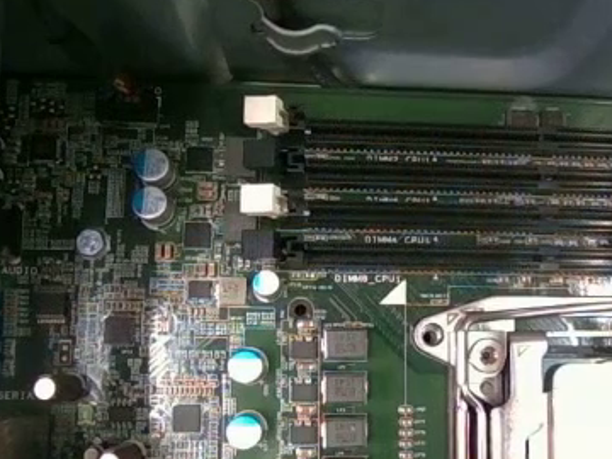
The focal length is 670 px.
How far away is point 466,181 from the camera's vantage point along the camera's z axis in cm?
17.0

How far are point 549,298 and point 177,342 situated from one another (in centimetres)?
9.4

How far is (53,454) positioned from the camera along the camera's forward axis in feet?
0.536

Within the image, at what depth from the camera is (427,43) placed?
0.536ft

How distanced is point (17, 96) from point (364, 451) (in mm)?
123

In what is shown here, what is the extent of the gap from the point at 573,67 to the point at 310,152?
6.9 centimetres

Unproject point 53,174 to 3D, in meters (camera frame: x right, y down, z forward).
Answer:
(-0.061, -0.013, 0.176)

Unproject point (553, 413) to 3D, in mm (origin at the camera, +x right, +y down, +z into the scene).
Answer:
(60, 44, 153)

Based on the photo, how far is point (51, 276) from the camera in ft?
0.562

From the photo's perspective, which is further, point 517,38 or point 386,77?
point 386,77

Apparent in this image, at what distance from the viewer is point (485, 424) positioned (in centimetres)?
15.6

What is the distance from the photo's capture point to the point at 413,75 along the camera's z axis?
0.580 feet

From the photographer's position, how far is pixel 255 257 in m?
0.152

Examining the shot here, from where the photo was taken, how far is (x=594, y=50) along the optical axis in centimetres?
15.6

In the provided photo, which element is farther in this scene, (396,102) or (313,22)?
(396,102)

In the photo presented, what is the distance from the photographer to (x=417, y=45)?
165 mm

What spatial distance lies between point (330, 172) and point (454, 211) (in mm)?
33

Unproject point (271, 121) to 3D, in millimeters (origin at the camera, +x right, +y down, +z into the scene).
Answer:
(-7, -24, 157)

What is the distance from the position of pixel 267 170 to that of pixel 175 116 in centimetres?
3.4

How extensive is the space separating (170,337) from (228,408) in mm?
22
